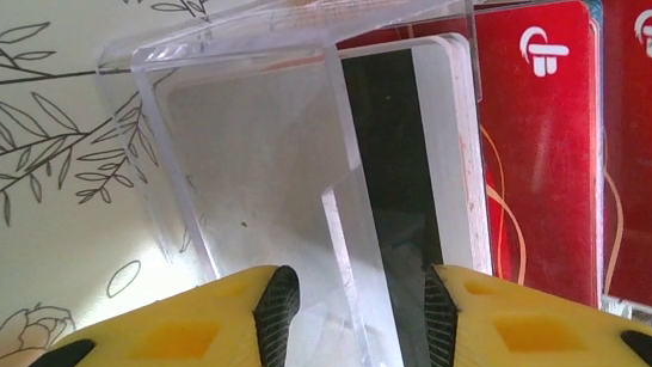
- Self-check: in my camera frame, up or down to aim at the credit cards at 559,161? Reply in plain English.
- It has to go up to point at the credit cards at 559,161.
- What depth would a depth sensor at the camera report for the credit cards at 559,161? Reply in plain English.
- That's 10.2 centimetres.
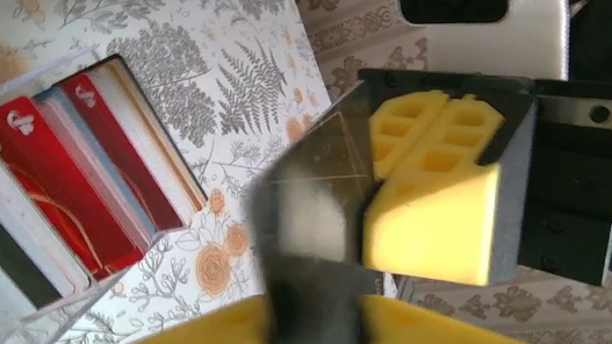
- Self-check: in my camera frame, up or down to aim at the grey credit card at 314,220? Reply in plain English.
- It has to go up to point at the grey credit card at 314,220.
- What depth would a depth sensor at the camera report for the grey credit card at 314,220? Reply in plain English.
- That's 8.8 centimetres.
